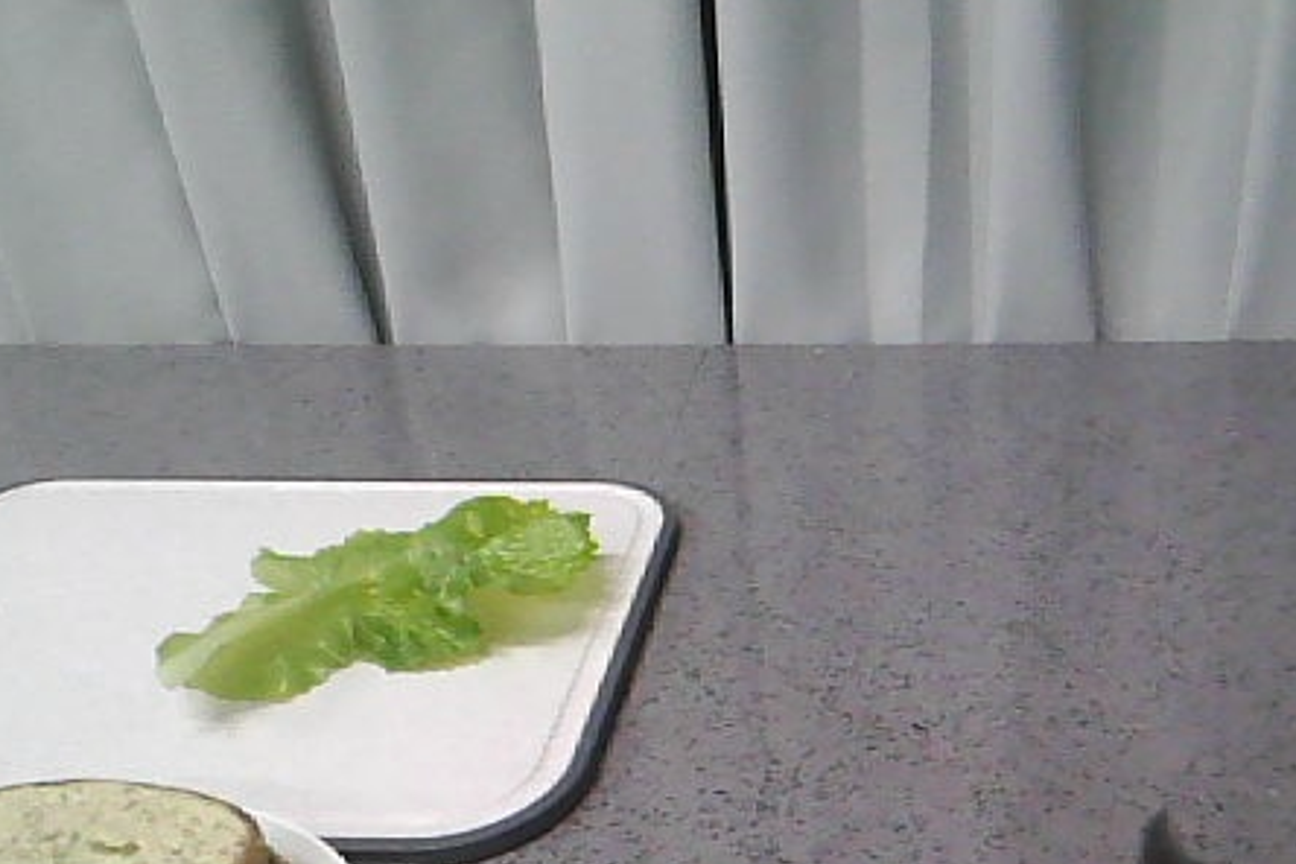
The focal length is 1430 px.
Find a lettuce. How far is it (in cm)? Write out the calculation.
Location: (389, 599)
Opposite edges: (158, 656), (597, 548)
Size in the image = √((597 − 158)² + (656 − 548)²) = 452 px
Physical size ≈ 15.1 cm
Depth = focal length × physical size / size in the image = 1430 × 15.1 / 452 = 47.8 cm
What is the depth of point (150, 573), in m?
0.576
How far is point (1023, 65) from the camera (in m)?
0.703
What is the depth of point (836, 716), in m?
0.486
